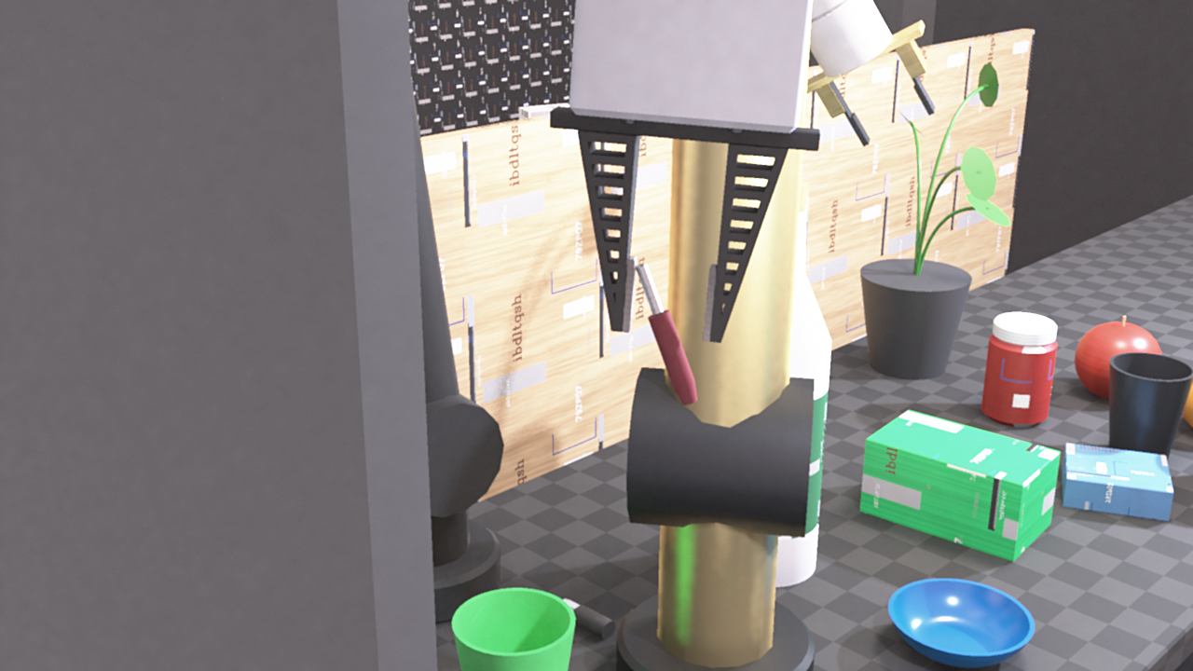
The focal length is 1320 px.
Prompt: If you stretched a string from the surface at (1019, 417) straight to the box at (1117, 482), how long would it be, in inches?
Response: 6.7 inches

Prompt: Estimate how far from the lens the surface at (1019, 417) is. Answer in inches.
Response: 49.6 inches

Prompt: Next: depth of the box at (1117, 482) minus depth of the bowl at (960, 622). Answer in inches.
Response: 6.3 inches

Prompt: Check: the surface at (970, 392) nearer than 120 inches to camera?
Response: Yes

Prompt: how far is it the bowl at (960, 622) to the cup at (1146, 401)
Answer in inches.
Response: 13.6 inches

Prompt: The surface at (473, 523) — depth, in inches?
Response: 39.8 inches

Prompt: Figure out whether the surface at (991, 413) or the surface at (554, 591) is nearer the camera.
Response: The surface at (554, 591)

